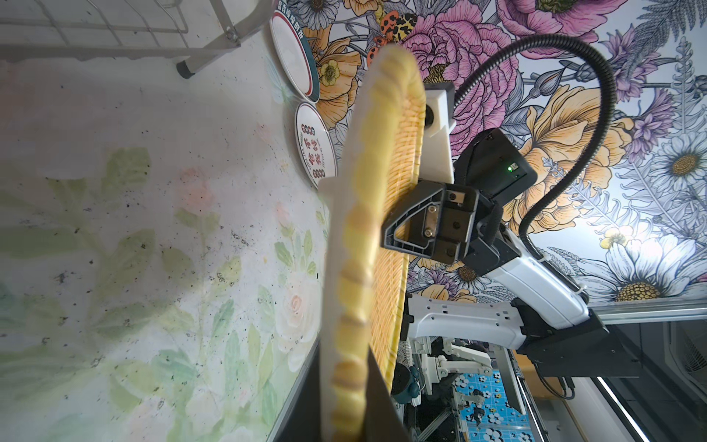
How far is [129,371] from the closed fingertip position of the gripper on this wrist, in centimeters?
19.6

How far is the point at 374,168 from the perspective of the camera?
0.069 m

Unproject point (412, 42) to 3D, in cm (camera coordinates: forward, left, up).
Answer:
(64.3, -17.4, 41.6)

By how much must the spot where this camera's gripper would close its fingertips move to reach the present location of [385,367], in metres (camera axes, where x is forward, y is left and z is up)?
(0.057, -0.024, -0.037)

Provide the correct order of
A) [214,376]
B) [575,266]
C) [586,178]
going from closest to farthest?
[214,376]
[586,178]
[575,266]

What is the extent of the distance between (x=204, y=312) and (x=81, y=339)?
0.094 meters

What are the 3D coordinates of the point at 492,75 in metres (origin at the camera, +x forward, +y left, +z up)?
(0.616, -0.363, 0.323)

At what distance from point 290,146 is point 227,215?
0.751 ft

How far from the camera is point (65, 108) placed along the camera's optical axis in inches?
7.13

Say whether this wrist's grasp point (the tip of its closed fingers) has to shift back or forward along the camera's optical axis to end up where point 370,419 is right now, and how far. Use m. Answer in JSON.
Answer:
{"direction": "back", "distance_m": 0.035}

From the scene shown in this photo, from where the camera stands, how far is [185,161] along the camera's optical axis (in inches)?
10.42

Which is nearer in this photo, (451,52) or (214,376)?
(214,376)

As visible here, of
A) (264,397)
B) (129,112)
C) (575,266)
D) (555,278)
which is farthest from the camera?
(575,266)

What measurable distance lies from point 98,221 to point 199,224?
0.086 m

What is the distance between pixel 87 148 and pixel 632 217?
100.5cm

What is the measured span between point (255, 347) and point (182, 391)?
0.309ft

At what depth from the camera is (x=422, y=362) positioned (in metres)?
1.325

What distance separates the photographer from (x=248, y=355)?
0.292m

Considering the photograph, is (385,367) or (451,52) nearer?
(385,367)

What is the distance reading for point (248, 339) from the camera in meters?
0.297

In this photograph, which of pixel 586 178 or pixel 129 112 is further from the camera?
pixel 586 178

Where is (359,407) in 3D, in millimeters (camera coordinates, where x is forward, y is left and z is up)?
(62, -3, -45)

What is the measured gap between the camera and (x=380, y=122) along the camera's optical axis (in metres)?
0.070

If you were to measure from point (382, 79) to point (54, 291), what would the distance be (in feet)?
0.758

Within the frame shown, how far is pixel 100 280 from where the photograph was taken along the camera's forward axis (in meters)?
0.181

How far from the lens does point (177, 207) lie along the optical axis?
9.71 inches

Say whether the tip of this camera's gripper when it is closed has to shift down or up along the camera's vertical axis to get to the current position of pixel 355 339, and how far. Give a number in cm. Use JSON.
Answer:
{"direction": "up", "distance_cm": 2.0}
